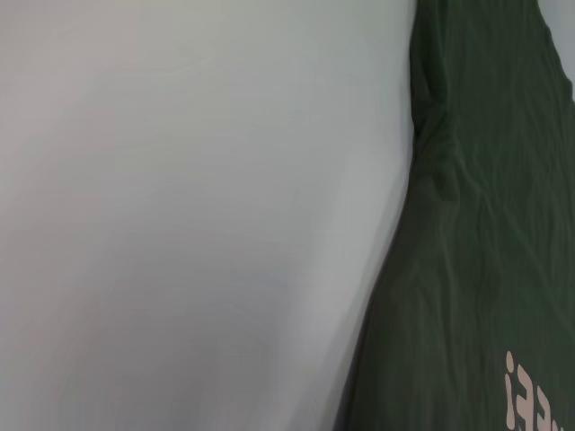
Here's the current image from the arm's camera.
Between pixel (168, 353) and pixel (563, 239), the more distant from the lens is pixel (563, 239).
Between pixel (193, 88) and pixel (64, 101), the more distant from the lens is pixel (193, 88).
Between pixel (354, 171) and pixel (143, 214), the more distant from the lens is pixel (354, 171).
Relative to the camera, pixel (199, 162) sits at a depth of 7 inches.
